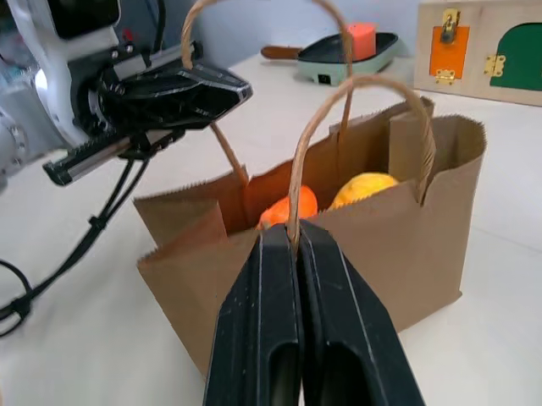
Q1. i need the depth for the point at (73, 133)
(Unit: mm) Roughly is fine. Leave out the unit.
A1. 199

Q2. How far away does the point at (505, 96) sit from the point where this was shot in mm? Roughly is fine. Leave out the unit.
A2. 482

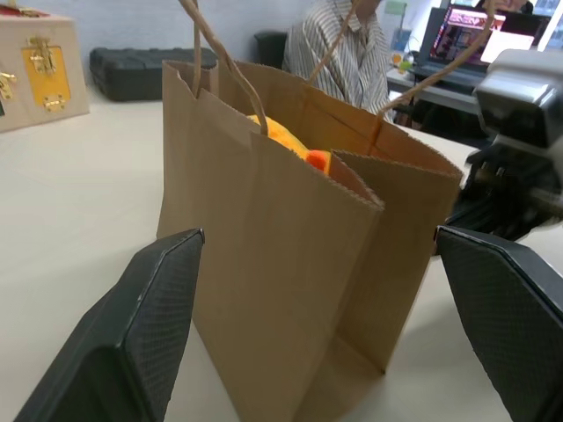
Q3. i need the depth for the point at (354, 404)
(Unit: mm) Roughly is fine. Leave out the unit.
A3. 233

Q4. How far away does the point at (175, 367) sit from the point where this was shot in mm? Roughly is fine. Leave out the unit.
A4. 76

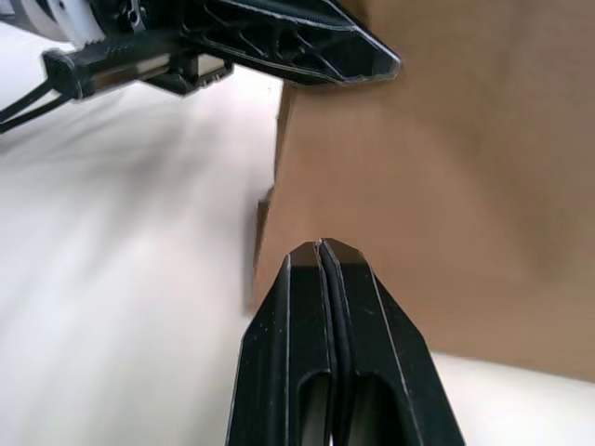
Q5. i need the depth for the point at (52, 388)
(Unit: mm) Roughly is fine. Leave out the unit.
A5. 144

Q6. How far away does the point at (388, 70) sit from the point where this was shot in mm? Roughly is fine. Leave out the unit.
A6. 102

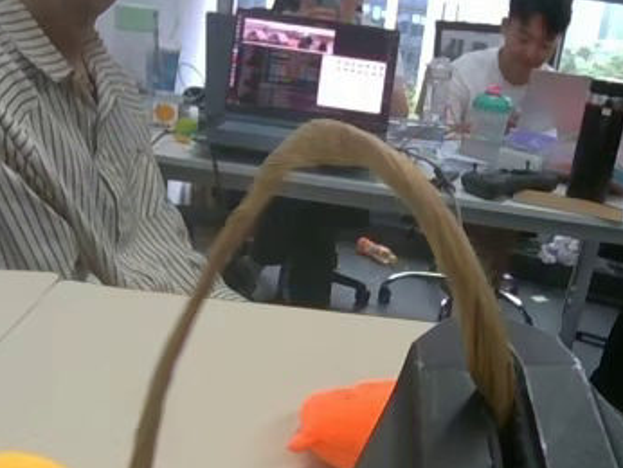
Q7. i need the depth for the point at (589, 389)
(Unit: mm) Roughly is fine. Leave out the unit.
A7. 69

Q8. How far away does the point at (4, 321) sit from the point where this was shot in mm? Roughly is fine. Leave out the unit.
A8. 622

